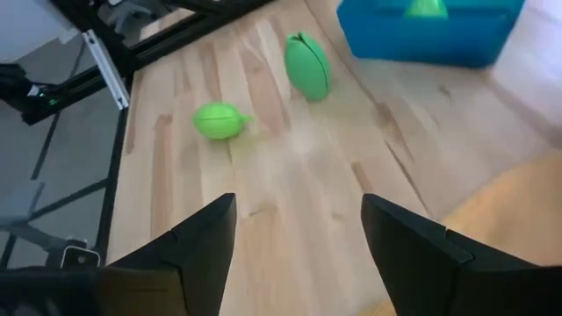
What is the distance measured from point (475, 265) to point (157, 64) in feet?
2.093

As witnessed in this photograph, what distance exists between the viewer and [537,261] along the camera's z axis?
19.3 centimetres

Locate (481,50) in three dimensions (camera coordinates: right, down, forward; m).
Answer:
(0.208, -0.111, 0.291)

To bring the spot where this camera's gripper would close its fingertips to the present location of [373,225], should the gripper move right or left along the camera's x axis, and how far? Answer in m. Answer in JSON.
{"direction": "right", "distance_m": 0.025}

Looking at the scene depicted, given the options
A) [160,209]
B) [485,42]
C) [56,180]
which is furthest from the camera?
[56,180]

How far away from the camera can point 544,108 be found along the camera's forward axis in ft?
0.874

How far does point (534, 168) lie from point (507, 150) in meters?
0.026

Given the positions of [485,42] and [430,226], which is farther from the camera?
[485,42]

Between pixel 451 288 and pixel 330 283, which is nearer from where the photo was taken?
pixel 451 288

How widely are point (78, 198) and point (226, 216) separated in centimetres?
208.6

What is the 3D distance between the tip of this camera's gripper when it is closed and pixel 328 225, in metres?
0.180

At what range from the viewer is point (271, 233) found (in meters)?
0.295

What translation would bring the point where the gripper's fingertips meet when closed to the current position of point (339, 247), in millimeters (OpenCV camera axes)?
(45, 64, 154)

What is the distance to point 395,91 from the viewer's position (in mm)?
338

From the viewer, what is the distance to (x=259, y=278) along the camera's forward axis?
0.897 feet

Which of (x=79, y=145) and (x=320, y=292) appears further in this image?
(x=79, y=145)

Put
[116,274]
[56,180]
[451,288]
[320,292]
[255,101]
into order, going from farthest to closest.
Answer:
[56,180], [255,101], [320,292], [451,288], [116,274]

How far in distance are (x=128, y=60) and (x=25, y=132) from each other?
112.77 inches

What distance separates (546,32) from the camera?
308 millimetres

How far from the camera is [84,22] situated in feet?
1.672

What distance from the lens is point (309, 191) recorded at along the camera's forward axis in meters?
0.306

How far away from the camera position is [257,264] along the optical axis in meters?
0.282

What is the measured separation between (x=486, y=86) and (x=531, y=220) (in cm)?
15.3

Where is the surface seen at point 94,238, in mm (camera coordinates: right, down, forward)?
(-238, 103, 365)

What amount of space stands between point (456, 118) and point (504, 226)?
4.65 inches

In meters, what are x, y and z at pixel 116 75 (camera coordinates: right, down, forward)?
(-0.312, -0.159, 0.543)

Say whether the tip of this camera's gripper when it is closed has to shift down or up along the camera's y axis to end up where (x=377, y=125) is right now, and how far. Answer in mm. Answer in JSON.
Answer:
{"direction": "up", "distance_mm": 56}
